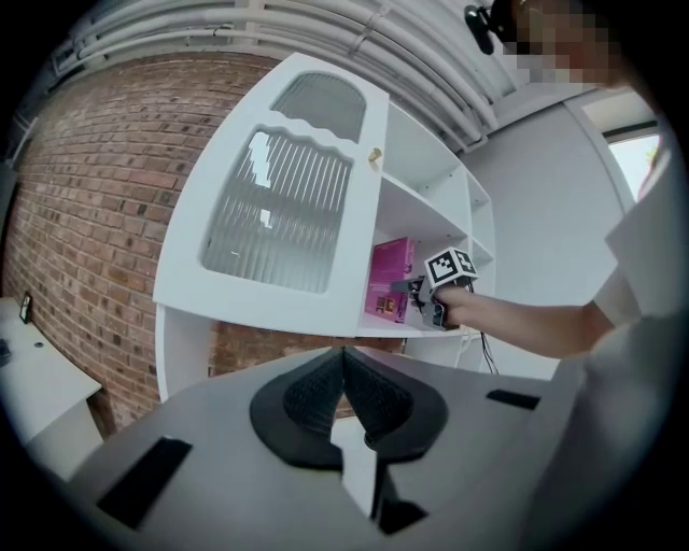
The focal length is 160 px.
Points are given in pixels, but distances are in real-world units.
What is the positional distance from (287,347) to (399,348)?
45.7 cm

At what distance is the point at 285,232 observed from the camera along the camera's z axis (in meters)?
0.218

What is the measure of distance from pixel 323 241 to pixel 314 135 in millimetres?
192

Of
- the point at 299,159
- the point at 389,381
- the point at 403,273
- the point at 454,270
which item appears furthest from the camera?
the point at 403,273

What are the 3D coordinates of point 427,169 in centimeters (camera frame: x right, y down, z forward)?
(34.9, -43.6, 57.0)

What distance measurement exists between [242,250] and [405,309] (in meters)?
0.396

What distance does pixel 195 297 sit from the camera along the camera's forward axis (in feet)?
0.526

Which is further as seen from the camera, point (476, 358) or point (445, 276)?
point (476, 358)

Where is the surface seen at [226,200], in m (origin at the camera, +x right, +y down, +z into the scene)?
(-0.161, -0.099, 0.183)

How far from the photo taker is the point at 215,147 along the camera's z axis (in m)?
0.163

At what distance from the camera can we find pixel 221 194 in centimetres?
17.6

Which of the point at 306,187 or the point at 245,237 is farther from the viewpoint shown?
the point at 306,187

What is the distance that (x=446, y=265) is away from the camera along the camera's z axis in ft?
1.005

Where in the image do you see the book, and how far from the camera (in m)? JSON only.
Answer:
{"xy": [390, 274], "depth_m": 0.472}

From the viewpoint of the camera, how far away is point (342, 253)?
0.795 feet

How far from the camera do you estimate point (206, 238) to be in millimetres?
170

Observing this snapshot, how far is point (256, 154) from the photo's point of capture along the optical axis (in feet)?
0.644

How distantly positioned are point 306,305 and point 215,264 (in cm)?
13.3
